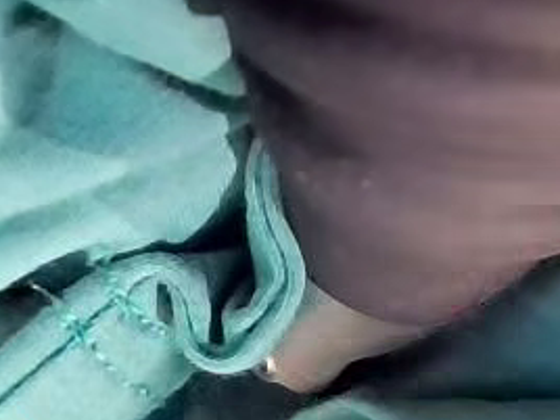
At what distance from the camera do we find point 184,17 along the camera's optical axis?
6.9 centimetres

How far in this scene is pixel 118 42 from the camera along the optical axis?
0.226 feet

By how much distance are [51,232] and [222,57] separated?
31 mm

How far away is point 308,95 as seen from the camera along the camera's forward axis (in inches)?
2.67

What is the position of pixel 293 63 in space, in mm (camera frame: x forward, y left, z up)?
(65, -1, 15)

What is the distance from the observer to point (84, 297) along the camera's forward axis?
0.086 metres

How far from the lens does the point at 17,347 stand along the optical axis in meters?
0.084

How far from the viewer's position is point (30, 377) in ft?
0.280

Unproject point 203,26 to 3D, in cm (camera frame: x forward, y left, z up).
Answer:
(7.0, 0.9, 2.1)

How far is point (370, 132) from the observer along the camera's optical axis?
0.228 feet

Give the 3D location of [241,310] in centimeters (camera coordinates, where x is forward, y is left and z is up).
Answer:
(9.4, 0.6, -1.5)

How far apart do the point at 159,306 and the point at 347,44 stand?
0.047 metres

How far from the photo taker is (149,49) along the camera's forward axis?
70mm

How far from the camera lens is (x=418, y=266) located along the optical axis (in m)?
0.085

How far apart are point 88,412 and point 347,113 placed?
0.188 ft
